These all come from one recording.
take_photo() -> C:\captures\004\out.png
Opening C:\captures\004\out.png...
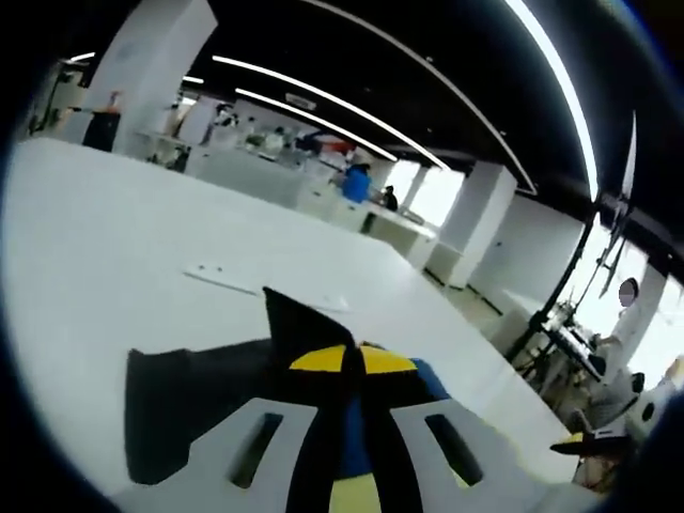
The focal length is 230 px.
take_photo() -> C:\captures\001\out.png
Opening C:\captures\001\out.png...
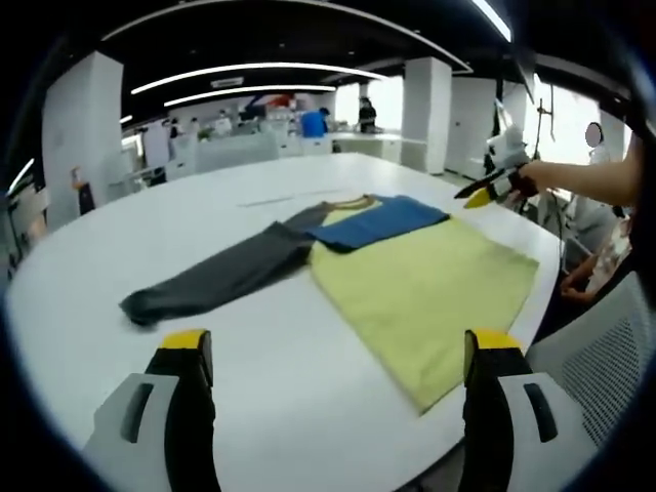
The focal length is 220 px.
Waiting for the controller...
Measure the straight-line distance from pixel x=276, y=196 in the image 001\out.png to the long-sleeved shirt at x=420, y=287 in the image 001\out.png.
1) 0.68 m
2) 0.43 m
2)

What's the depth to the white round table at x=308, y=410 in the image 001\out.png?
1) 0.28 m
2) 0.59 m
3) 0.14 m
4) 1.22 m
3)

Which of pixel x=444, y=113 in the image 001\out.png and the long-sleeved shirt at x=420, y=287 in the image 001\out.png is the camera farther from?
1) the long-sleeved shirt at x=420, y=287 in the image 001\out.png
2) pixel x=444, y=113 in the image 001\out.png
2)

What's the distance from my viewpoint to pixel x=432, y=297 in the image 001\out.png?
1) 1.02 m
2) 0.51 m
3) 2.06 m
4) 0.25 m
4)

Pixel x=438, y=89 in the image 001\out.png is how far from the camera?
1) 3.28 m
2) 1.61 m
1)

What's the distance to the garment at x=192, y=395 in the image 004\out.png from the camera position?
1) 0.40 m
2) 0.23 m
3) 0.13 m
3)

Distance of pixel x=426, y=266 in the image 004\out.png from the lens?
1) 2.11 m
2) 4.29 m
2)

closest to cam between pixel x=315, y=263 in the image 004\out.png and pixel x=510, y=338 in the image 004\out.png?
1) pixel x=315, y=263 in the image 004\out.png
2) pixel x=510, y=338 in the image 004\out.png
1)

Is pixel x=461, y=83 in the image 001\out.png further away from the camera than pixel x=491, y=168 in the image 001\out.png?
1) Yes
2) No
1)

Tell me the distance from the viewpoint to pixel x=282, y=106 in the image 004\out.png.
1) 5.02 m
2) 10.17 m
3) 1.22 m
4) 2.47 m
1)

